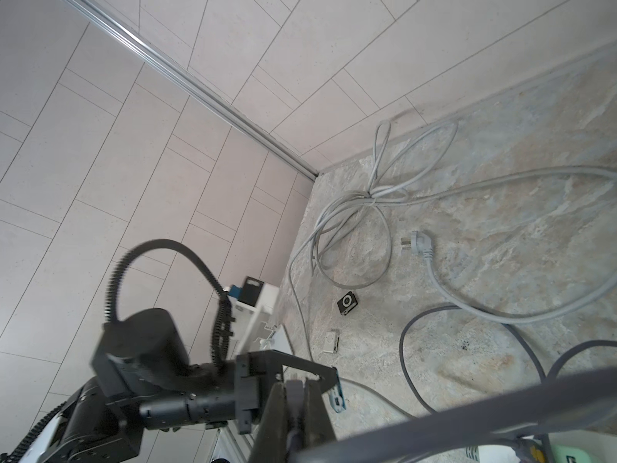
How far off is the spot at (502,362) from the black player at (347,303)? Answer in inches. Answer in a sentence. The estimated distance from the spot at (502,362) to the black player at (347,303) is 10.4 in.
Depth ordering question: the spot at (501,303) in front of the black player at (347,303) relative to the camera? True or false? true
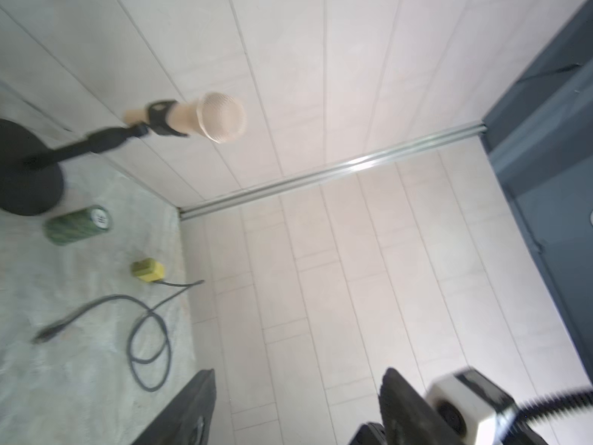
How far off is the green can at (78,230) from the yellow block at (148,270)? Answer in inches. Answer in a sentence. The estimated distance from the green can at (78,230) to the yellow block at (148,270) is 6.1 in.
Depth ordering question: the green can at (78,230) in front of the yellow block at (148,270) relative to the camera? True or false? true
